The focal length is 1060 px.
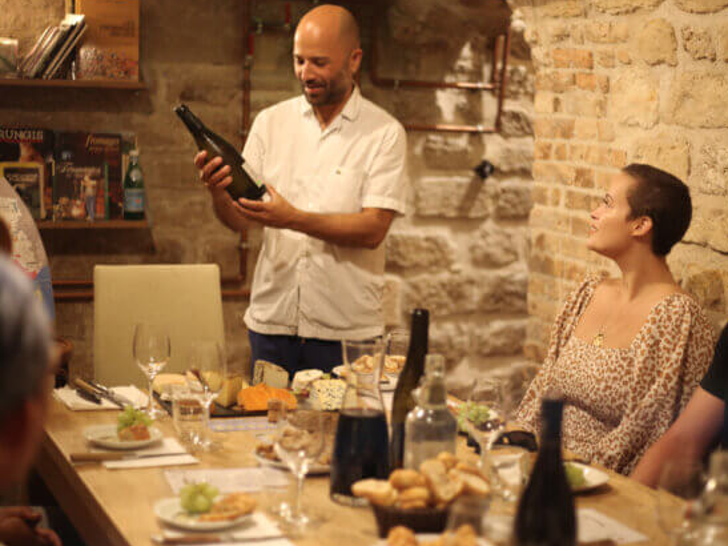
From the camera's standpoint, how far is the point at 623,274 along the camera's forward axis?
104 inches

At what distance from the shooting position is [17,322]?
78 cm

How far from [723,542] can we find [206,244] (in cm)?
331

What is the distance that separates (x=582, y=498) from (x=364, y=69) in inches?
116

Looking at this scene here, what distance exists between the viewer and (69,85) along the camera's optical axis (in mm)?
3981

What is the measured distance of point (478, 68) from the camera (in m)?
4.61

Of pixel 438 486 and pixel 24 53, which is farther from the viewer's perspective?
pixel 24 53

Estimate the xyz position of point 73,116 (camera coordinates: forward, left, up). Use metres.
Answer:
(4.14, 1.12, 0.61)

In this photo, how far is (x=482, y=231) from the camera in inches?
182

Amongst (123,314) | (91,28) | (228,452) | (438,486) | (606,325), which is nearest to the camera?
(438,486)

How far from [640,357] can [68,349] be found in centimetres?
152

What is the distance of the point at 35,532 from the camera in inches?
87.8

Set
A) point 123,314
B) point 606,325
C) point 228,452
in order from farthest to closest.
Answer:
point 123,314, point 606,325, point 228,452

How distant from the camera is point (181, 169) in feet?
14.1

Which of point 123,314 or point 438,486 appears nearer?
point 438,486

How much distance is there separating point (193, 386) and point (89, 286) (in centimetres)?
232

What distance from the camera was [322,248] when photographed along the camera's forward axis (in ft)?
11.0

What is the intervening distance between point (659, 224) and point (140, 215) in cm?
225

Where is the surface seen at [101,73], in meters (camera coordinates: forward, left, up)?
(4.06, 1.00, 0.76)

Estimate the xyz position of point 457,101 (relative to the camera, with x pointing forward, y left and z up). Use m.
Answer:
(4.58, -0.40, 0.74)

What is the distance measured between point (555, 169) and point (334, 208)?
78 centimetres

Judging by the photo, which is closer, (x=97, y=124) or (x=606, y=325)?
(x=606, y=325)

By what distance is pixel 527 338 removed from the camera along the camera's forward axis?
3.73m
